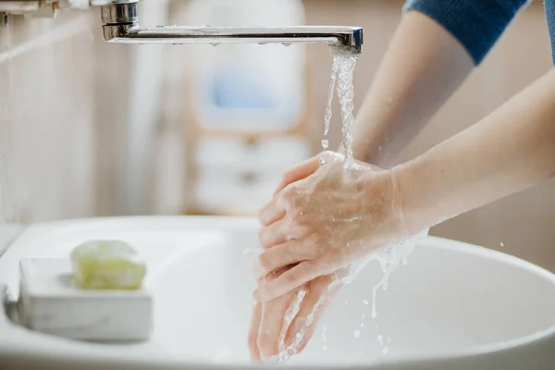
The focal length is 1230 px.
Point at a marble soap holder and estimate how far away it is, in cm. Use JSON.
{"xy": [80, 305], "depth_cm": 101.1}
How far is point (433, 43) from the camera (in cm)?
138.0
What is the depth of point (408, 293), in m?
1.286
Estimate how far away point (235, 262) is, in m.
1.349
